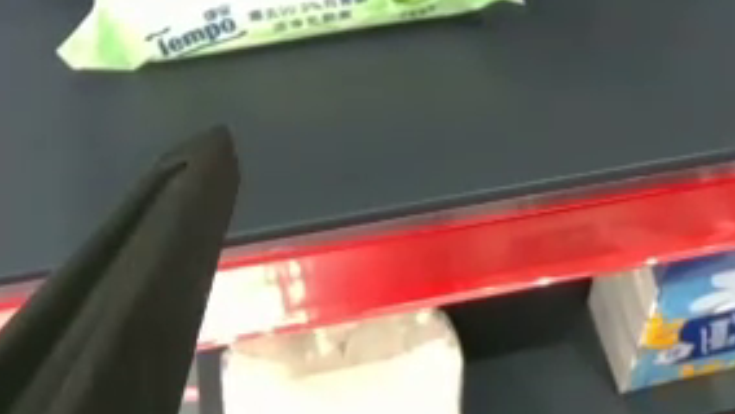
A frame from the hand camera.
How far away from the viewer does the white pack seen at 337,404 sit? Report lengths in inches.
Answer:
23.4 inches
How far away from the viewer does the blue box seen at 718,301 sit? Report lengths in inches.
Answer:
23.6 inches
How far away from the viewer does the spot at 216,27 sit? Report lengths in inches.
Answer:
15.4 inches
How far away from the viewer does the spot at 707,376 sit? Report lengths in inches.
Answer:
28.9 inches
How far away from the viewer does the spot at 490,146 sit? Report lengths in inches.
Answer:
14.7 inches
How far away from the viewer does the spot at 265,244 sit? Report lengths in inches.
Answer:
14.1 inches
